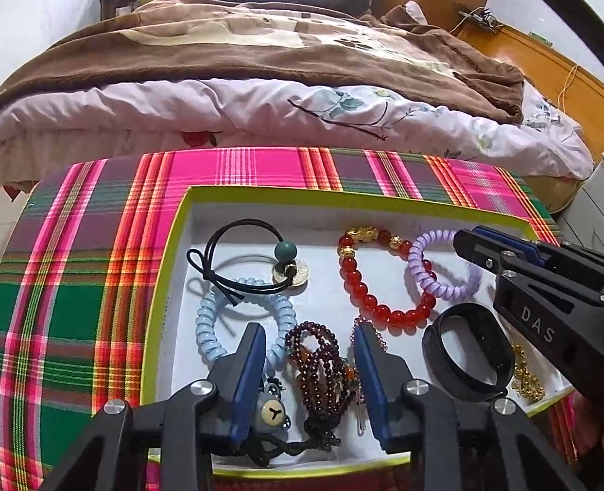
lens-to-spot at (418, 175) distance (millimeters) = 275
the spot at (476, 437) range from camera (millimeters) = 59
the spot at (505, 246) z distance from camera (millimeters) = 144
